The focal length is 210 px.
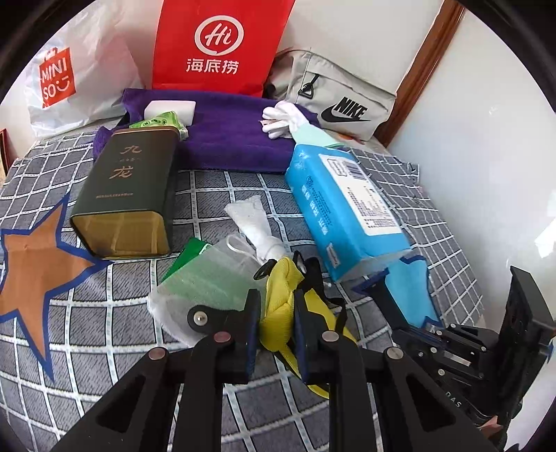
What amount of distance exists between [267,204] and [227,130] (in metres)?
0.16

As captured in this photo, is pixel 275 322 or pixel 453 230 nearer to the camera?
pixel 275 322

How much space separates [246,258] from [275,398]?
4.83 inches

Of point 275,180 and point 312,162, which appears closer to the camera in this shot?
point 312,162

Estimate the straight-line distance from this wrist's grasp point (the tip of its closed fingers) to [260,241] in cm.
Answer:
7.5

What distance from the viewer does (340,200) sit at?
0.19 meters

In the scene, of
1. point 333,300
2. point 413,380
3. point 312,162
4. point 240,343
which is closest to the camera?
point 413,380

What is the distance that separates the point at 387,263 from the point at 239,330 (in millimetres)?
191

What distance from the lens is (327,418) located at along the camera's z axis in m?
0.13

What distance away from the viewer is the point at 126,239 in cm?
13.5

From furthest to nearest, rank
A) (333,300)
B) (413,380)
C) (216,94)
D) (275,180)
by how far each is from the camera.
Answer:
(216,94) → (275,180) → (333,300) → (413,380)

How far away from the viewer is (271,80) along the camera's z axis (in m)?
0.36

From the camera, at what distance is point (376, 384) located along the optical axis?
2.41 inches

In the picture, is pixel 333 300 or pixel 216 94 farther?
pixel 216 94

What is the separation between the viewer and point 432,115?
17.88 inches

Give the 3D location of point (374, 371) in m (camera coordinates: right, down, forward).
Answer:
(0.037, 0.048, 0.061)

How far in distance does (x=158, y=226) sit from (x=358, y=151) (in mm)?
442

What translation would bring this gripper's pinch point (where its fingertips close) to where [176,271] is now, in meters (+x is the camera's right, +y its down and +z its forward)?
(-0.078, -0.011, 0.026)

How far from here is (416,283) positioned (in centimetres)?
24.0

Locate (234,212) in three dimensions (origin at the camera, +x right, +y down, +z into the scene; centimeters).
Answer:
(-4.1, -2.9, 21.1)

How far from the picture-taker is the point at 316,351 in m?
0.07

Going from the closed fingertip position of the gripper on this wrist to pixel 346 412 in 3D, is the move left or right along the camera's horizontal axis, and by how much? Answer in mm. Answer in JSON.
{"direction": "right", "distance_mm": 19}

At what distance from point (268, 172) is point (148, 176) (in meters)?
0.17

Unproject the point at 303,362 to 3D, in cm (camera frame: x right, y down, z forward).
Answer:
(1.1, 4.4, 6.8)

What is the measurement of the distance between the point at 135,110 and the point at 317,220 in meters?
0.31

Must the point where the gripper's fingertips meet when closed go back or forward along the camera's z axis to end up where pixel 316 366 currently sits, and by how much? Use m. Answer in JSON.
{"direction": "back", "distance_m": 0.066}

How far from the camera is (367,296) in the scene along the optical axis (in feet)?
0.68
